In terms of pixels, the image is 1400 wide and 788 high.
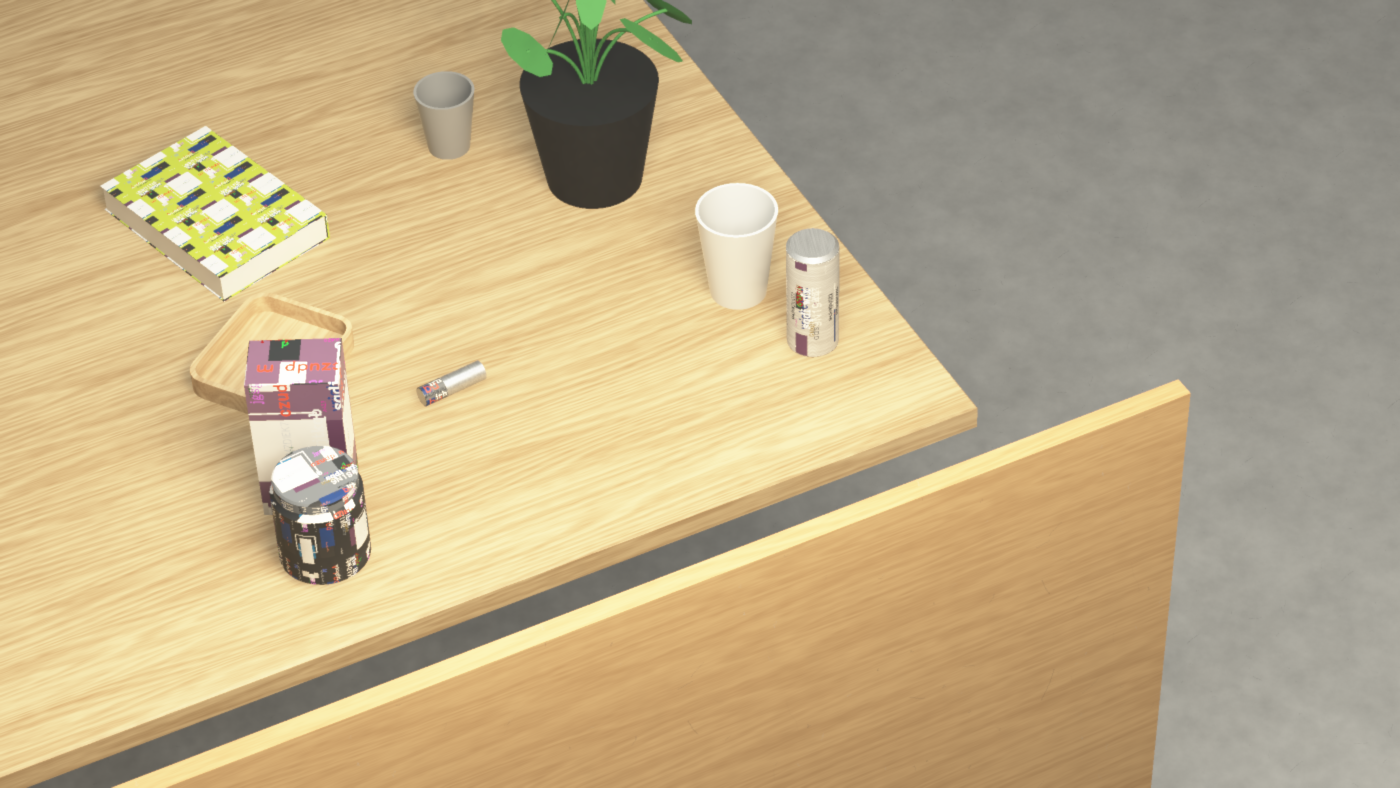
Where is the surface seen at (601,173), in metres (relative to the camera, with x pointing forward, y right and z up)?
(3.673, -0.103, 0.231)

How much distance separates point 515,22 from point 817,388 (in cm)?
68.9

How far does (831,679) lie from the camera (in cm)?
308.4

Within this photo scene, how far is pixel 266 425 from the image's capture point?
10.879ft

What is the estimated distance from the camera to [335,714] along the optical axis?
2.82 metres

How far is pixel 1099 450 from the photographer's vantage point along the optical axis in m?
3.06

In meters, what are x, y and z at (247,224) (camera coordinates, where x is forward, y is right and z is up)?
(3.662, -0.473, 0.177)

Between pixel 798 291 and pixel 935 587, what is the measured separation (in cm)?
50.6

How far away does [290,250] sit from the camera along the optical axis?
12.016ft

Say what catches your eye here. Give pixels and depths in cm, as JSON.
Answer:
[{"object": "box", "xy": [296, 401], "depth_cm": 329.5}, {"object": "cup", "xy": [737, 242], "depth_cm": 351.9}]

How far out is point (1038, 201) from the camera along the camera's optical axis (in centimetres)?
477.0

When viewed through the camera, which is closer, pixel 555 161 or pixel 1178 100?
pixel 555 161

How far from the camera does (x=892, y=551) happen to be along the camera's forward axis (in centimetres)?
300.9

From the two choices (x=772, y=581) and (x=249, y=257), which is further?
(x=249, y=257)

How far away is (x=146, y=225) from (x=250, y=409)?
452mm

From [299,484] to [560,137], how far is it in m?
0.55

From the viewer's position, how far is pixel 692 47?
5.03 metres

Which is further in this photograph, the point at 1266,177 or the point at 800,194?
the point at 1266,177
